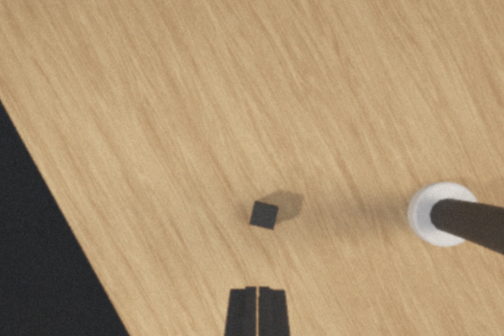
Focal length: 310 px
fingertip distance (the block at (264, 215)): 28.2 cm.
